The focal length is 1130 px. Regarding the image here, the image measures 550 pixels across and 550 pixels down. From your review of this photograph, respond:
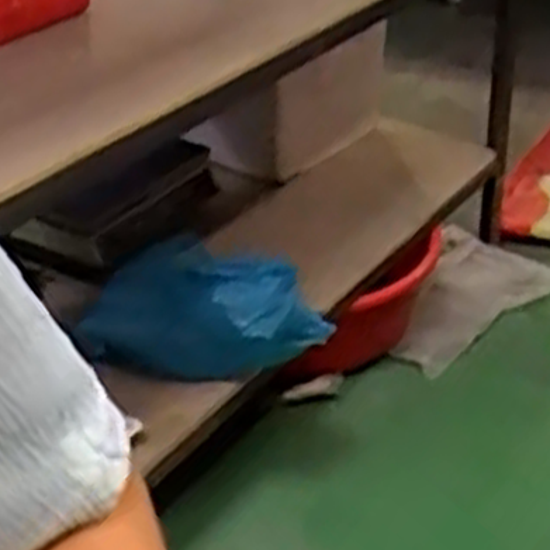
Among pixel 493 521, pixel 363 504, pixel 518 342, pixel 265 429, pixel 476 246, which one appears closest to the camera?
pixel 493 521

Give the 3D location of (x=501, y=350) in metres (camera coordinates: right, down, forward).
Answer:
(0.338, 0.113, 1.680)

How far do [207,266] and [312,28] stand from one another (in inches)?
13.95

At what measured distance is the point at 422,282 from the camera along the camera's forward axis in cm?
180.8

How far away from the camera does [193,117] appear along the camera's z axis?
166.8 centimetres

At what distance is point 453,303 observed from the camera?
179.0cm

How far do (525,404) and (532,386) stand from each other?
0.061 meters

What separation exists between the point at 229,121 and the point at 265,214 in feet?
0.492

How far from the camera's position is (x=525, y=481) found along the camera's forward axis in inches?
50.06

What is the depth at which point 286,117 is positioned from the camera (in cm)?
172.8

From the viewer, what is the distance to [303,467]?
1.435 metres

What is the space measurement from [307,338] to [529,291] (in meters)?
0.674

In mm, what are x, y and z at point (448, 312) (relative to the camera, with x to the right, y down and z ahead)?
(273, 60, 1779)

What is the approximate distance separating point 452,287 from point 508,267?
10.9 cm

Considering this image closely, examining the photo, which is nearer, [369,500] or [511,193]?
[369,500]

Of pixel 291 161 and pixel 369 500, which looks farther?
pixel 291 161

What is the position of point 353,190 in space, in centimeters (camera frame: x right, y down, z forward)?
(12.4, -13.3, 177.5)

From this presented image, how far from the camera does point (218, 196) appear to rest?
5.683 feet

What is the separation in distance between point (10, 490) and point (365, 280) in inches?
49.55

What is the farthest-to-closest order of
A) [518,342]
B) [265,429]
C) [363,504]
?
[518,342]
[265,429]
[363,504]

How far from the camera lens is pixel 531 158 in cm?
244.6

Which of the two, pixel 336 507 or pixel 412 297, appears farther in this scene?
pixel 412 297

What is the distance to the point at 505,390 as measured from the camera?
1567 millimetres
